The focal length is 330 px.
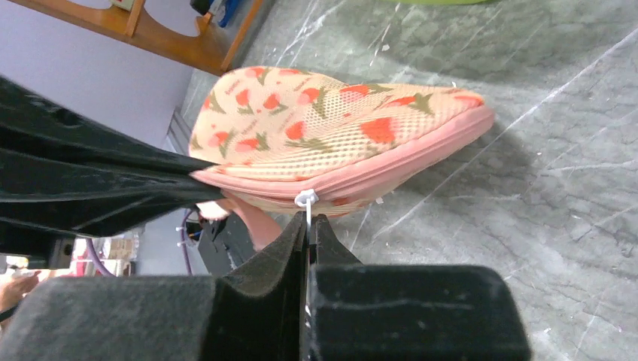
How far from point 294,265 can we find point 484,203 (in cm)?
17.4

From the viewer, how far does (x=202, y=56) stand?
0.517 metres

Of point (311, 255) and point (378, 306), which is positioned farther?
point (311, 255)

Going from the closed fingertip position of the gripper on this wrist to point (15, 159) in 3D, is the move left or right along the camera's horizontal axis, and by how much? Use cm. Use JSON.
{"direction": "left", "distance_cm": 10.8}

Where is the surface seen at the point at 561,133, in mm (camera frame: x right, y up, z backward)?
(139, 27, -190)

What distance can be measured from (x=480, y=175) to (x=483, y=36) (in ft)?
0.334

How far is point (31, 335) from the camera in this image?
3.0 cm

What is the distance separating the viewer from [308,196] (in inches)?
5.45

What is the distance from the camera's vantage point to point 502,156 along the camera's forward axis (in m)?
0.213

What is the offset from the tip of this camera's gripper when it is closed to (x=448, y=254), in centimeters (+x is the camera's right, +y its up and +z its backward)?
(9.3, -3.5, -8.1)

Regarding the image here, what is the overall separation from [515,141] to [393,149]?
0.381ft

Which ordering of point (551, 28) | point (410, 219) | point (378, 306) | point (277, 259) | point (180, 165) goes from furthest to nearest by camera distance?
1. point (410, 219)
2. point (551, 28)
3. point (180, 165)
4. point (277, 259)
5. point (378, 306)

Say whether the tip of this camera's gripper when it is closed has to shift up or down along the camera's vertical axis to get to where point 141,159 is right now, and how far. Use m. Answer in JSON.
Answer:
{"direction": "up", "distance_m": 0.028}

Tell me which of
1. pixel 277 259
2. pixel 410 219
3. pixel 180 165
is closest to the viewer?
pixel 277 259

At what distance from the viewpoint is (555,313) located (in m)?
0.180

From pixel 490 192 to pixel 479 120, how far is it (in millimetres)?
84

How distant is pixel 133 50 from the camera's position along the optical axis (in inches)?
25.73

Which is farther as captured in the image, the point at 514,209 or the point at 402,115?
the point at 514,209

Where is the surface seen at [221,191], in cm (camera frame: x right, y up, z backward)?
(-5.3, -0.6, -16.8)

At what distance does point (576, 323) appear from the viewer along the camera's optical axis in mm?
173

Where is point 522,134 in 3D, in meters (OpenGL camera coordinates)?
(0.125, 0.028, -0.206)

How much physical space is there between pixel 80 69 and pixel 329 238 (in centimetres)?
74.0

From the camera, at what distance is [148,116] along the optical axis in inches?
28.77

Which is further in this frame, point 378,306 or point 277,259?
point 277,259

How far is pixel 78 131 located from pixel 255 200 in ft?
0.263

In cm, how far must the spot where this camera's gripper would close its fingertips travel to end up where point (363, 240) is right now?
14.9

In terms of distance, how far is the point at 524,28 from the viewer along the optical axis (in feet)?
0.701
